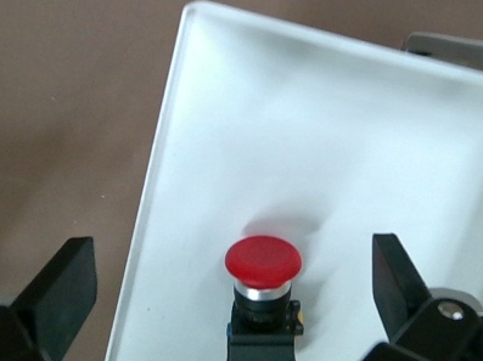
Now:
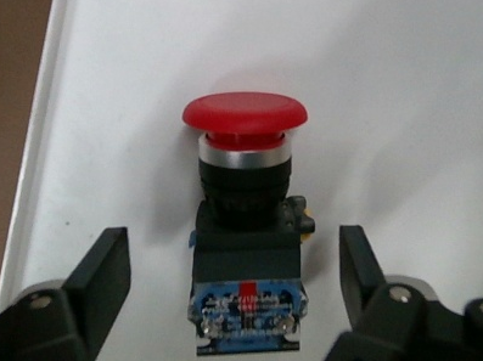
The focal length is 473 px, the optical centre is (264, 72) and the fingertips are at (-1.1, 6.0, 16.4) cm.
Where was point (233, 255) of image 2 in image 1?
[253, 348]
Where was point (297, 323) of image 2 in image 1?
out of view
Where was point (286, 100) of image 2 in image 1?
[289, 251]
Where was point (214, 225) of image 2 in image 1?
[242, 326]
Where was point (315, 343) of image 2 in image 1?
out of view
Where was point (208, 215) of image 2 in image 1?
[239, 321]
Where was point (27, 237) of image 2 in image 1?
[124, 318]
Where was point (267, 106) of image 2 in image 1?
[277, 262]
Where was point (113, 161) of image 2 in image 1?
[179, 272]
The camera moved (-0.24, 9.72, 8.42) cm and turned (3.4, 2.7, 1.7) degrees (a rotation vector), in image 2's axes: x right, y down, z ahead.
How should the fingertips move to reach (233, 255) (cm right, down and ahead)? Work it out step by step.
Same point in image 1: (253, 348)
Lens distortion: small
Without the rotation = (253, 348) rotated by (-3.4, -2.7, -1.7) degrees = (239, 388)
Parallax in y = 388 - 255 = 133 px
Pixels from centre = 388 - 72 = 316 px
Depth = (focal length × move down - pixels from centre × move ahead) / parallax = (473 × 9.72 - 316 × 8.42) / 133 = (4597.56 - 2660.72) / 133 = 1936.84 / 133 = 14.6 cm
Right of the camera = (x - centre x) × depth / focal length = (233 - 264) × 14.6 / 473 = -1.0 cm
Down from the camera = (y - centre y) × depth / focal length = (255 - 72) × 14.6 / 473 = 5.6 cm
Offset = (right, down, depth) - fingertips = (-1.0, 5.6, 14.6) - (-1.1, 6.0, 16.4) = (0.1, -0.4, -1.8) cm
Between the fingers? yes
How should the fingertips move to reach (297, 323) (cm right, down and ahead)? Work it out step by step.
Same point in image 1: out of view, so can't triangulate
Estimated depth ≈ 14.4 cm
Right of the camera = (x - centre x) × depth / focal length = (297 - 264) × 14.4 / 473 = 1.0 cm
Down from the camera = (y - centre y) × depth / focal length = (323 - 72) × 14.4 / 473 = 7.6 cm
Offset = (right, down, depth) - fingertips = (1.0, 7.6, 14.4) - (-1.1, 6.0, 16.4) = (2.1, 1.6, -2.0) cm
Between the fingers? maybe
